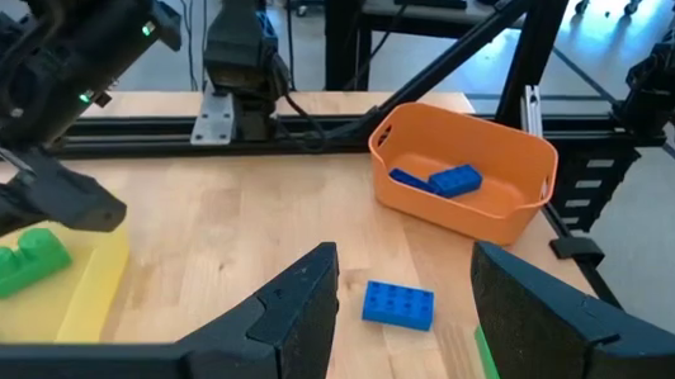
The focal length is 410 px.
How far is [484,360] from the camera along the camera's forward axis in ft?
1.130

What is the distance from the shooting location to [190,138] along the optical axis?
56.4 centimetres

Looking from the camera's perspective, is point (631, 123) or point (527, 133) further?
point (631, 123)

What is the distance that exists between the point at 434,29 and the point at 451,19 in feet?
0.134

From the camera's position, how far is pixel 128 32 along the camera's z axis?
0.267 m

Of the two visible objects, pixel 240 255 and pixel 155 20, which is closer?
pixel 155 20

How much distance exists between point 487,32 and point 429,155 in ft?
0.555

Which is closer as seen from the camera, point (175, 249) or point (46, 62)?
point (46, 62)

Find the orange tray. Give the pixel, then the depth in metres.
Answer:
(505, 183), 0.521 metres

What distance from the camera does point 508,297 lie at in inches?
3.18

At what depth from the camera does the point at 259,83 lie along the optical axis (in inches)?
19.62

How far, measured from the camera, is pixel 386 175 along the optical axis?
1.489 feet

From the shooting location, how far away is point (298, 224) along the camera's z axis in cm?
47.0

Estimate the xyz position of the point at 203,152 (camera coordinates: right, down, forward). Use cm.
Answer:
(-17.5, -4.8, 55.5)

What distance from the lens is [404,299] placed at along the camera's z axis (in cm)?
37.3

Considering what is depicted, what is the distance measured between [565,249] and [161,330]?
16.60 inches

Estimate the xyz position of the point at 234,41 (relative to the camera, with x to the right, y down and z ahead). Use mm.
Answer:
(-113, -164, 464)

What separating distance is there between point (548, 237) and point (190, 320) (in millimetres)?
396
